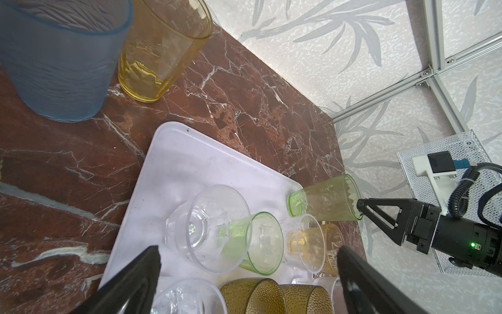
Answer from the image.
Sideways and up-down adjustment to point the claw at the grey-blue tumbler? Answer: That's 11.9 cm left and 10.0 cm up.
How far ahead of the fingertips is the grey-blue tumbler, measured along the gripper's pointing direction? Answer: About 6.8 cm along the axis.
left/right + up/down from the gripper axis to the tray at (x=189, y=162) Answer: Shift 9.7 cm left and 4.8 cm down.
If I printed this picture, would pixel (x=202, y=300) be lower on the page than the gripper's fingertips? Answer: Yes.
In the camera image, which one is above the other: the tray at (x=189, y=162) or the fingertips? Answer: In the camera image, the tray at (x=189, y=162) is above the fingertips.
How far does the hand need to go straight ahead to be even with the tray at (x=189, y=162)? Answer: Looks like 18.4 cm.
